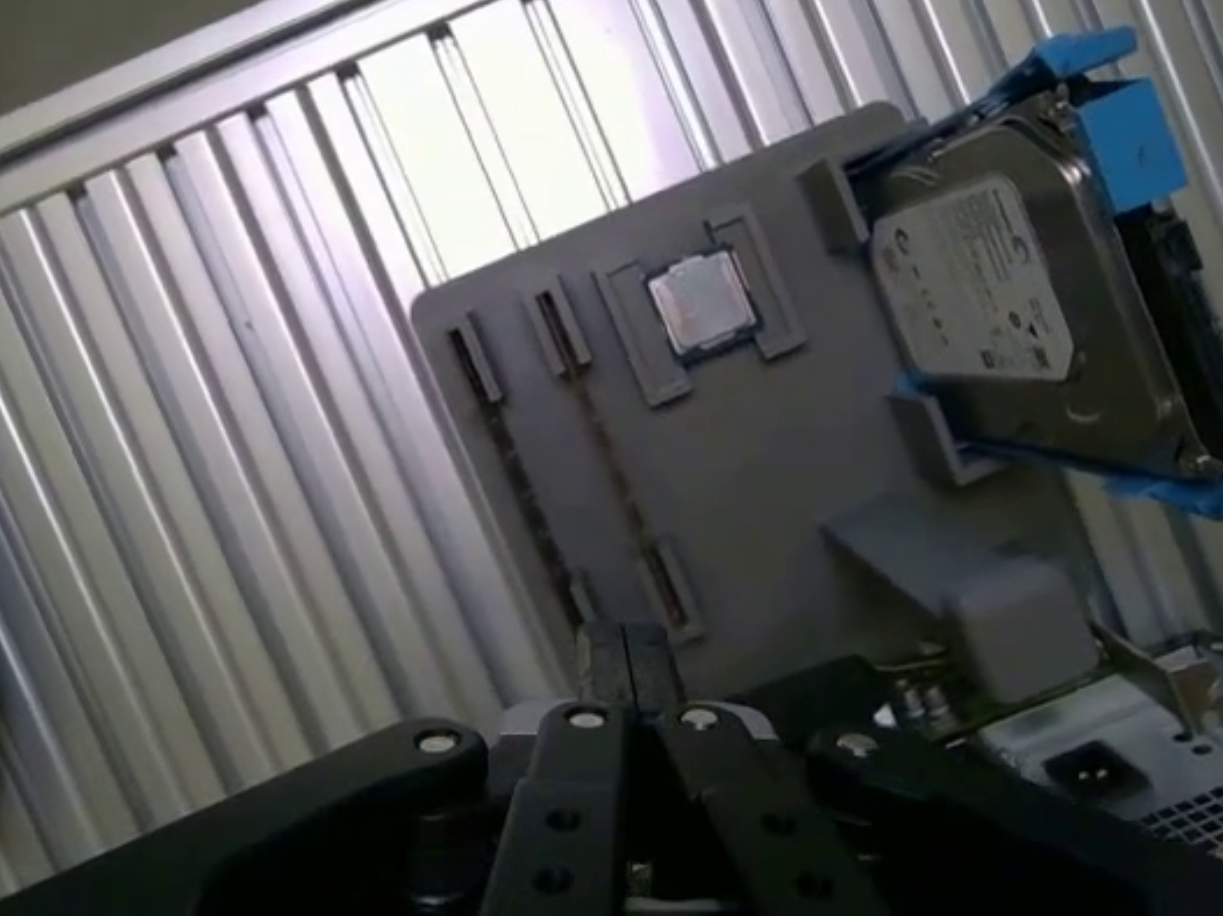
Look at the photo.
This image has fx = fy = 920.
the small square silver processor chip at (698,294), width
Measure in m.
0.034 meters
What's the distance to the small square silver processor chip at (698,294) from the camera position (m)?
0.344 meters
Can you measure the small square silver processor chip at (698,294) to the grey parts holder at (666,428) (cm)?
5.4 centimeters
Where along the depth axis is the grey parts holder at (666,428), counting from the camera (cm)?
35.8 centimeters
